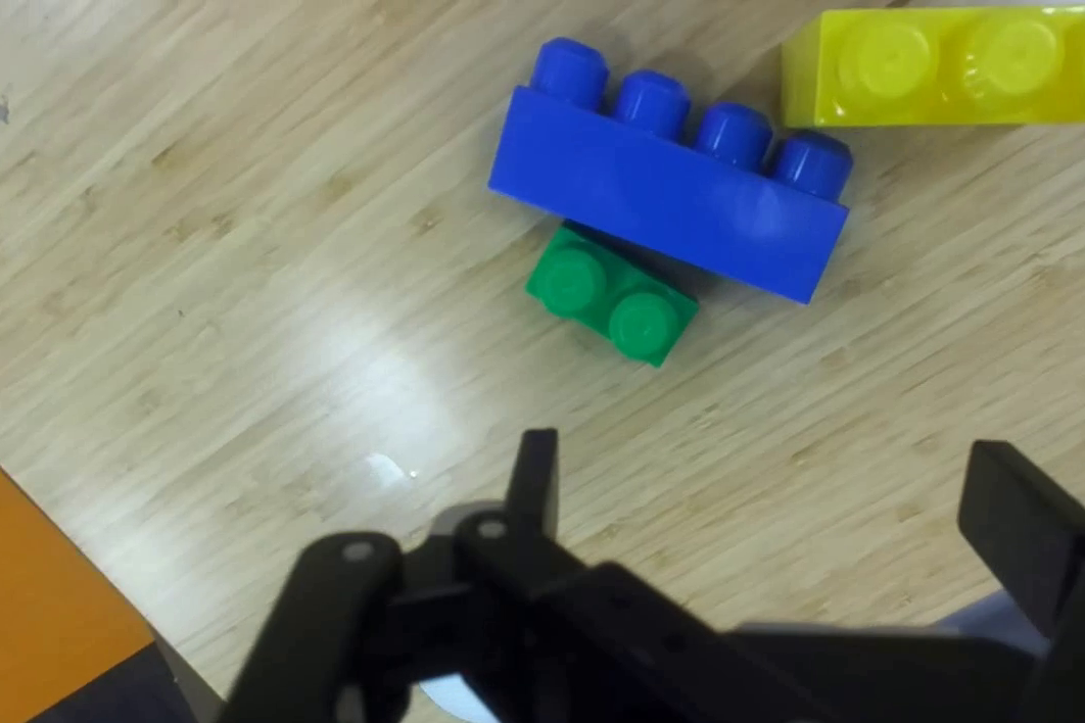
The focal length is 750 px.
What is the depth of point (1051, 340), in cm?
30.7
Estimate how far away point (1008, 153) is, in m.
0.286
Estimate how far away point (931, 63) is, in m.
0.188
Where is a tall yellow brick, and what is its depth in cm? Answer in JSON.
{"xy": [999, 66], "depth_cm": 18.3}
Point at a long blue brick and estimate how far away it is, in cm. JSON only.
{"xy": [671, 194], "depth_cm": 26.5}
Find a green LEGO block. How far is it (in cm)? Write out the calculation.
Pixel: (610, 293)
Edges: (541, 257), (679, 338)
Size in the image = √((679 - 541)² + (338 - 257)²) = 160 px
Real size ≈ 5.8 cm
Distance from the camera = focal length × real size / size in the image = 750 × 5.8 / 160 = 27.2 cm
